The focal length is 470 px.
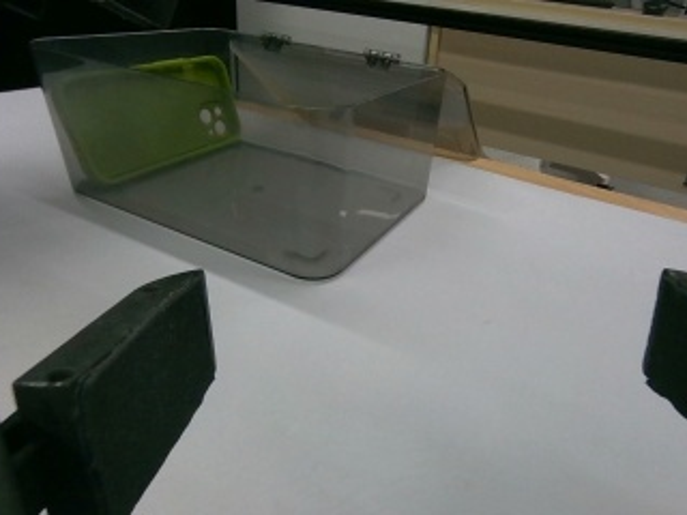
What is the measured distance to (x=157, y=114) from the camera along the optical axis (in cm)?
26.9

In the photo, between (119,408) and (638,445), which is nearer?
(119,408)

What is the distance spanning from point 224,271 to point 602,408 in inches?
8.21

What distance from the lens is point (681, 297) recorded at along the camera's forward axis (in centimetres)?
7.9

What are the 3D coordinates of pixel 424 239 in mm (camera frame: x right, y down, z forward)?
(56, -13, 319)

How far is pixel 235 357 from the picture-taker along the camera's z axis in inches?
8.57

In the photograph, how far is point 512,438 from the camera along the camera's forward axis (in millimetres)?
182

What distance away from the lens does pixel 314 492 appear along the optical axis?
16.2cm

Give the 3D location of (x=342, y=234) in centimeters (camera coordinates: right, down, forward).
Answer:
(0.0, -1.3, 26.2)

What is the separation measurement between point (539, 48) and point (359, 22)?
0.573m

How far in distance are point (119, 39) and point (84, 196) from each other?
11.7 centimetres

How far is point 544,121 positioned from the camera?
1.344 m

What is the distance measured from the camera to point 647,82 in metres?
1.141

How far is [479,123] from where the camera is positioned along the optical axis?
146.4 centimetres

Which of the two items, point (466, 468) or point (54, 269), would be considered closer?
point (466, 468)

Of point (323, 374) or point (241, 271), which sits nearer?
point (323, 374)

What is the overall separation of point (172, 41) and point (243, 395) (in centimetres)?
31.8

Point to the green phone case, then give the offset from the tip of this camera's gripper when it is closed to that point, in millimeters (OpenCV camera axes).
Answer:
(155, 116), offset (-124, -87, 160)
